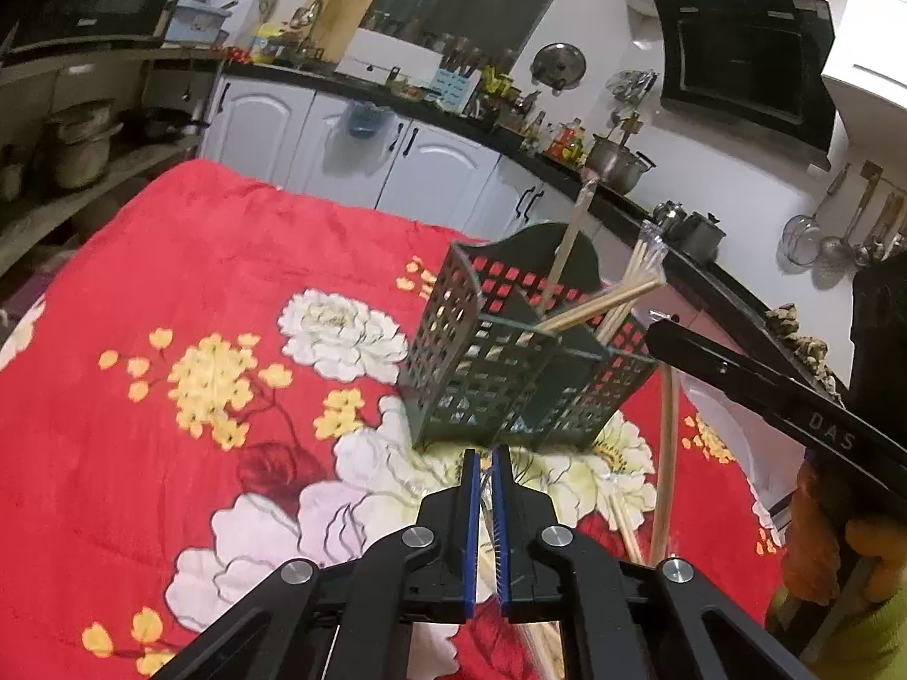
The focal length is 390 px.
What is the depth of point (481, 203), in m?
1.554
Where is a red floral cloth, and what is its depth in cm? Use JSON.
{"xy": [192, 400], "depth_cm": 19.1}
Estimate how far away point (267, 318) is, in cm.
27.5
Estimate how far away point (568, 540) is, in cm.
7.7
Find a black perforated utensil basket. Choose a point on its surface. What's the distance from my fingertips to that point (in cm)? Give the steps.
Where the fingertips would meet: at (478, 471), depth ~ 13.1 cm
Black perforated utensil basket: at (481, 377), depth ~ 24.3 cm
Forward = object depth - fingertip depth = 24.3 - 13.1 = 11.2 cm
Right of the fingertips ~ 0.2 cm
Down from the fingertips ~ -3.0 cm
Total distance = sqrt(forward**2 + right**2 + down**2) = sqrt(11.2**2 + 0.2**2 + (-3.0)**2) = 11.6 cm
